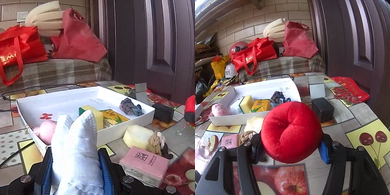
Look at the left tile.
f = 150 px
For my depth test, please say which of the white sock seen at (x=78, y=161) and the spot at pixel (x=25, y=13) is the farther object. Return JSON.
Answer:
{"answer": "spot at pixel (x=25, y=13)"}
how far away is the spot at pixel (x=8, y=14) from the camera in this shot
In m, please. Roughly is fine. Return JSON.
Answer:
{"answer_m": 0.77}
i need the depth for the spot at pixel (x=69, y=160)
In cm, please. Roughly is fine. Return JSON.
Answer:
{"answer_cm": 8}
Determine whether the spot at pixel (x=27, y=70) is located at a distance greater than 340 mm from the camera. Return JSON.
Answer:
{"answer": true}
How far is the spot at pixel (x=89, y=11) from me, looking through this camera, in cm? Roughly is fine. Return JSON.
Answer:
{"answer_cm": 99}
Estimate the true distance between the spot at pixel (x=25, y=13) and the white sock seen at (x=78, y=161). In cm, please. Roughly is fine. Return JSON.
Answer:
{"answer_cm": 112}
